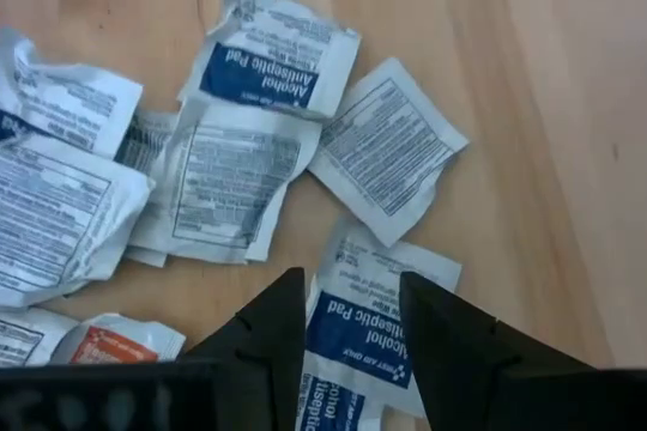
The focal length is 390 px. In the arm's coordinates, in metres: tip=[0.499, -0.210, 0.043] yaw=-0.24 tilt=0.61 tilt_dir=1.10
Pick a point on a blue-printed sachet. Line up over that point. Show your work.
Blue-printed sachet: pixel (348, 329)
Spot straight below the gripper: (348, 290)
Offset right in the image ≈ 0.001 m
Offset up in the image ≈ -0.011 m
Image right, in the arm's axes = (cos(yaw), sin(yaw)) = (cos(-0.24), sin(-0.24)) = (0.971, -0.238)
Image up, in the arm's axes = (-sin(yaw), cos(yaw)) = (0.238, 0.971)
Move = offset right × image right + offset up × image up = 0.001 × (0.971, -0.238) + (-0.011) × (0.238, 0.971) = (-0.002, -0.011) m
Goal = tip + move = (0.499, -0.210) + (-0.002, -0.011) = (0.497, -0.221) m
Length of the move = √((-0.002)² + (-0.011)²) = 0.011 m
Lined up to begin with (within 0.02 m)? 0.011 < 0.02, so yes
